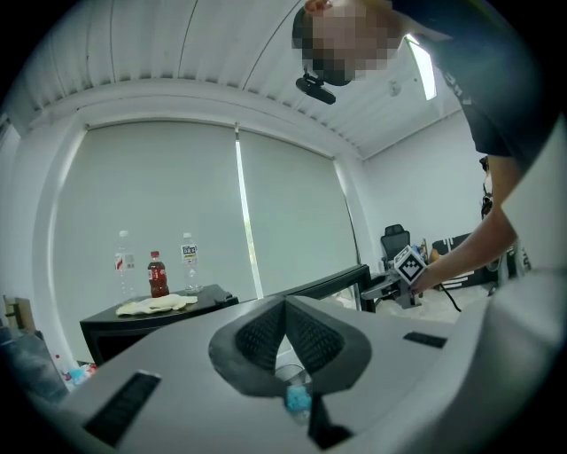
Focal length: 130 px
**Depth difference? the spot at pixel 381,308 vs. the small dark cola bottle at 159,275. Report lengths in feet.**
approx. 3.8 ft

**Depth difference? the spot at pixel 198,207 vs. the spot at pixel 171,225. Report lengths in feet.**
approx. 0.4 ft

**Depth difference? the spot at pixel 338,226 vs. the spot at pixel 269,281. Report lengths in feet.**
approx. 2.4 ft

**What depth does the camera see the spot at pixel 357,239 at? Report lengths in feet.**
approx. 6.6 ft

